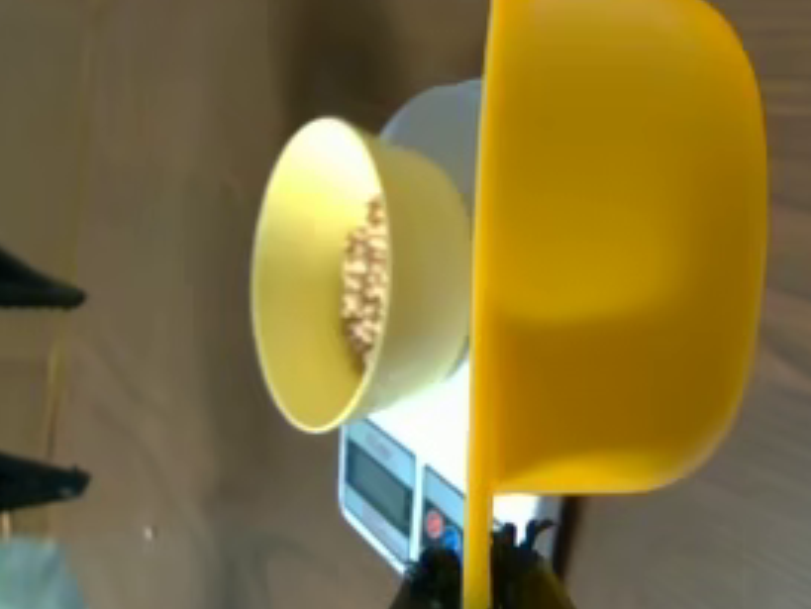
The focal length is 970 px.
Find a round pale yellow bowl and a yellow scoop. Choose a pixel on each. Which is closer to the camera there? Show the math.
Round pale yellow bowl: pixel (322, 209), depth ≈ 41.5 cm
Yellow scoop: pixel (619, 251), depth ≈ 9.7 cm
Compare the depths: 9.7 < 41.5
Closer: yellow scoop
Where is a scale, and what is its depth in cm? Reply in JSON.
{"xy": [408, 444], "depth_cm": 42.3}
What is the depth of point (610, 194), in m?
0.10
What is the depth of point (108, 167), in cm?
94.8
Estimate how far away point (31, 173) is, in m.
1.02
